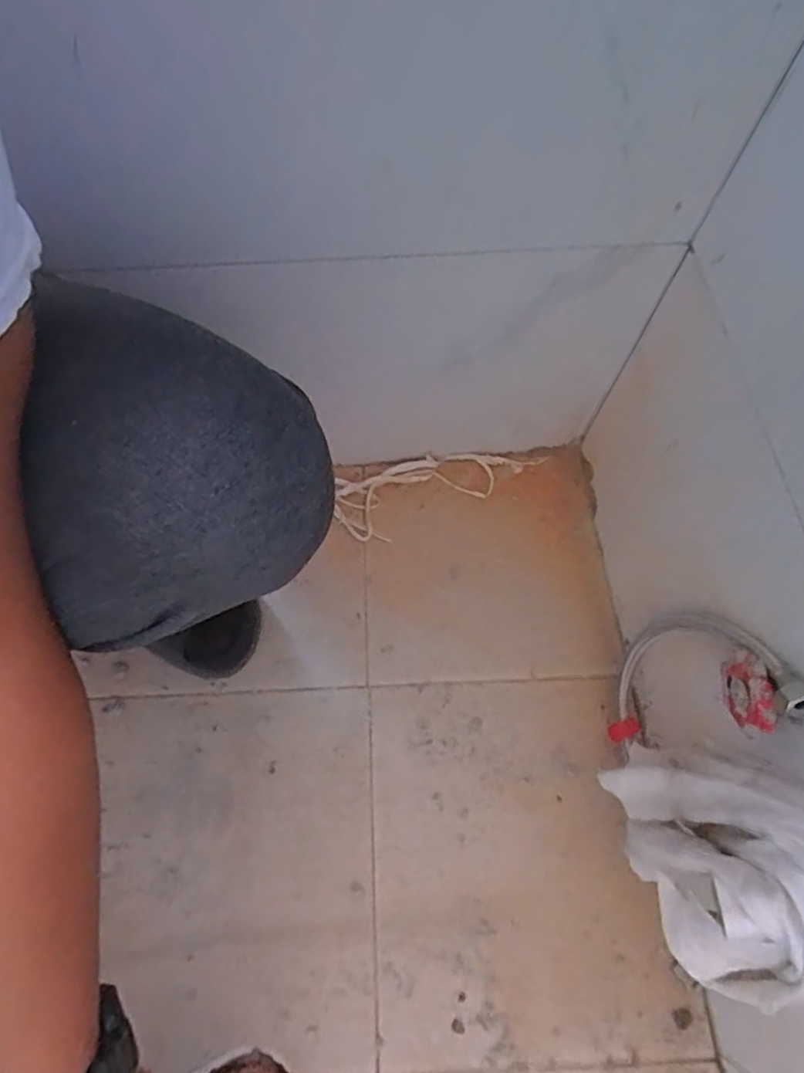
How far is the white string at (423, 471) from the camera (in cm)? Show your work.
Edges: (333, 514), (545, 459)
True span ≈ 24.2 cm
Apparent span = √((545 − 333)² + (514 − 459)²) = 219 px
Focal length ≈ 580 px
Depth = focal length × true span / apparent span = 580 × 24.2 / 219 = 64.1 cm
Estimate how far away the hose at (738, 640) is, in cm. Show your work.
Edges: (616, 743), (786, 664)
True span ≈ 14.5 cm
Apparent span = √((786 − 616)² + (743 − 664)²) = 187 px
Depth = focal length × true span / apparent span = 580 × 14.5 / 187 = 45.0 cm
